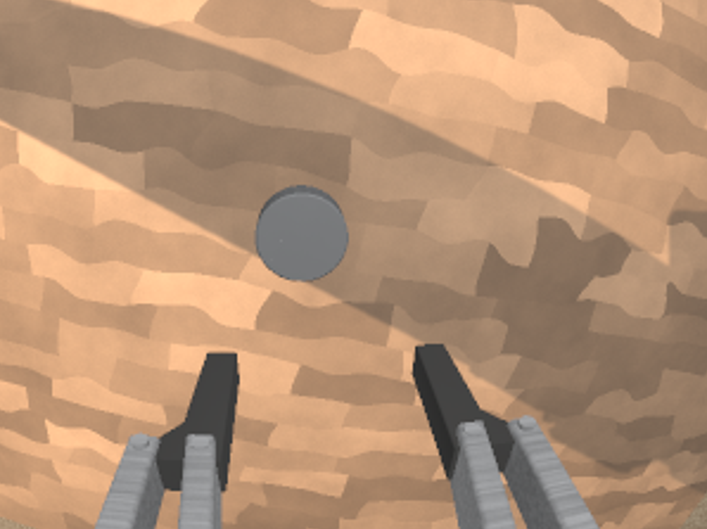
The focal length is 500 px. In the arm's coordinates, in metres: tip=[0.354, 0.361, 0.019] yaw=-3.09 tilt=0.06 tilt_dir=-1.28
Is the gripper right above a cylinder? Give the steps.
Cylinder: pixel (302, 233)
Going straight down, the gripper lands at: (313, 243)
Error right in the image ≈ -0.006 m
Error up in the image ≈ 0.005 m
Image right, in the arm's axes = (cos(yaw), sin(yaw)) = (cos(-3.09), sin(-3.09)) = (-0.999, -0.052)
Image up, in the arm's axes = (-sin(yaw), cos(yaw)) = (0.052, -0.999)
Move = error right · image right + error up · image up = -0.006 · (-0.999, -0.052) + 0.005 · (0.052, -0.999) = (0.006, -0.005) m
New position = tip + move = (0.354, 0.361) + (0.006, -0.005) = (0.360, 0.356) m
Length of the move = √(0.006² + (-0.005)²) = 0.008 m
Lined up (within 0.02 m)? 0.008 < 0.02, so yes
